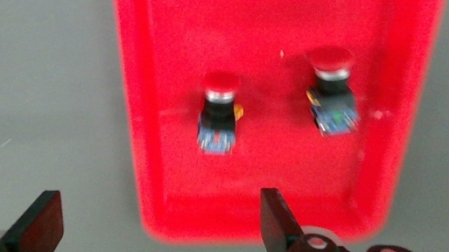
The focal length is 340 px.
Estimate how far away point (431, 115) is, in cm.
34.6
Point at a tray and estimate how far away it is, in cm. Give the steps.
Location: (163, 44)
Endpoints: (124, 85), (423, 73)
Span in the image = √((423 − 124)² + (85 − 73)²) = 299 px
Actual span ≈ 26.9 cm
Distance = focal length × actual span ÷ span in the image = 340 × 26.9 ÷ 299 = 30.6 cm
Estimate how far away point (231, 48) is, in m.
0.322
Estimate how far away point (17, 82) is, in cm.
34.6
